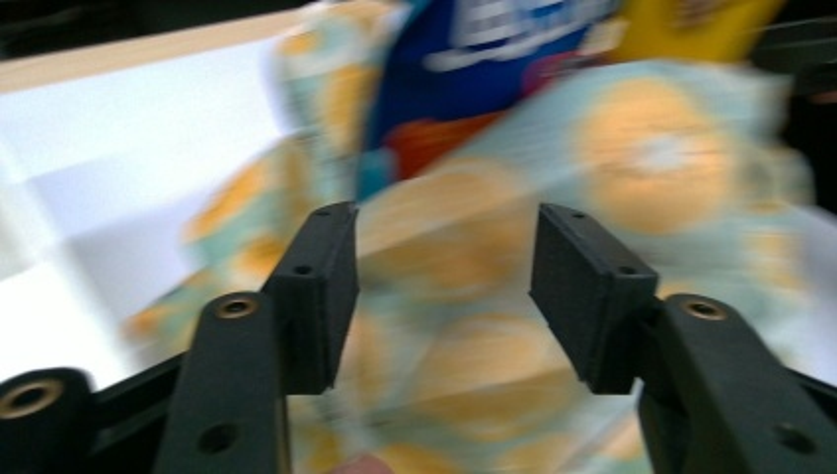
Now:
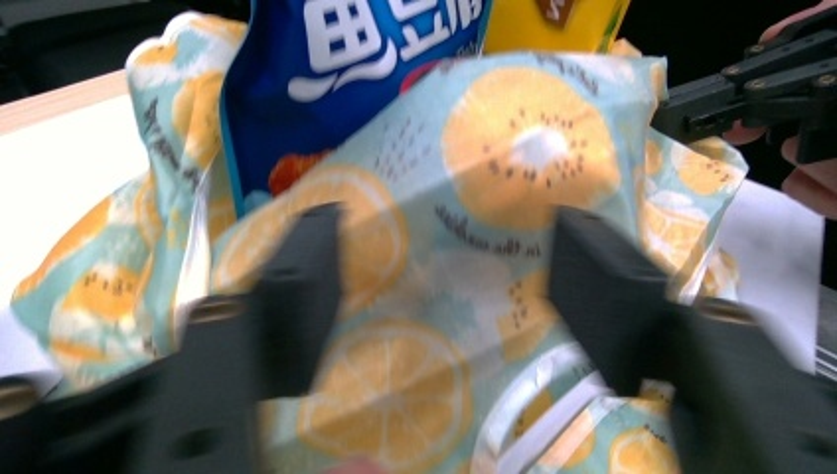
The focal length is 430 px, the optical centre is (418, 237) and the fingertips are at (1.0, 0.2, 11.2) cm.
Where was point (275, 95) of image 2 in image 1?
[410, 64]
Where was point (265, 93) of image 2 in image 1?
[401, 61]
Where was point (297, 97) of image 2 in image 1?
[429, 68]
